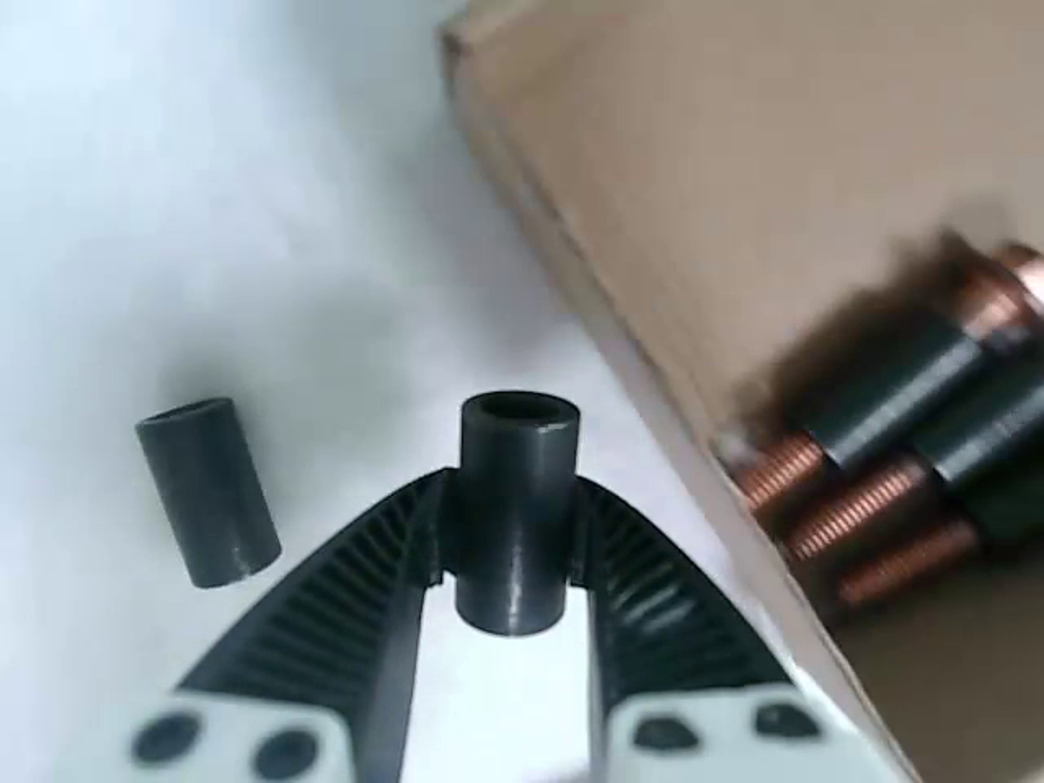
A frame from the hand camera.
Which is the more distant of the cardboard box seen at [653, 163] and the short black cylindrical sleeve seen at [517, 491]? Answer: The cardboard box
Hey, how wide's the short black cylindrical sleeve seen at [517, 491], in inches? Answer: 0.8 in
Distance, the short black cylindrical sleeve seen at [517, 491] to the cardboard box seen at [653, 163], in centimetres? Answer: 7.1 cm
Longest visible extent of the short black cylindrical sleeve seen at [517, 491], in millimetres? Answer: 42 mm
